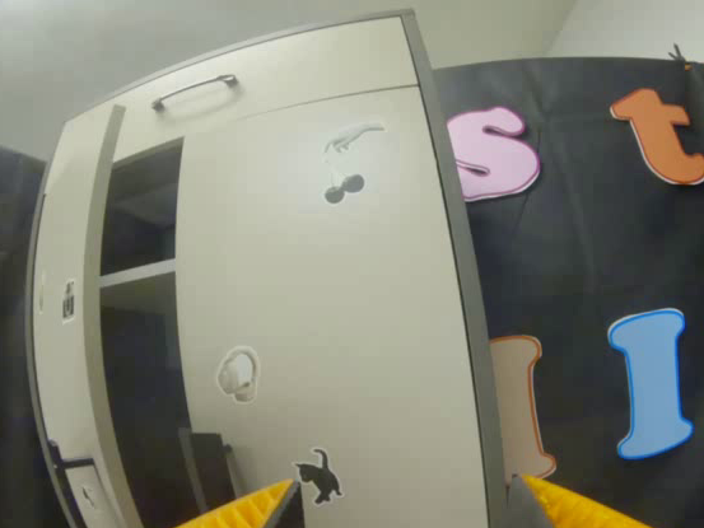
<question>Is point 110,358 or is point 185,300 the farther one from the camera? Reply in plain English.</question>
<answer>Point 110,358 is further.</answer>
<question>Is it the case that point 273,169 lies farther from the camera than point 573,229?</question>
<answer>No</answer>
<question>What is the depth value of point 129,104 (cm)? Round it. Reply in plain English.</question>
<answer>Point 129,104 sits about 46 cm away.</answer>
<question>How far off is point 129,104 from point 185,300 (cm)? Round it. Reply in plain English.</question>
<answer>Approximately 34 cm.</answer>
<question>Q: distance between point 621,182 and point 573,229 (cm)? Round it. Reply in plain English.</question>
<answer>Best guess: 14 cm.</answer>
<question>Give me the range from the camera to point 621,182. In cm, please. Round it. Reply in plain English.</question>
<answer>The depth is 60 cm.</answer>
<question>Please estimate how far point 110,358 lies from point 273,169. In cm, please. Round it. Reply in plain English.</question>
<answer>Around 41 cm.</answer>
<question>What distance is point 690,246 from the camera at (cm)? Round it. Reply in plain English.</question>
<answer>Approximately 53 cm.</answer>
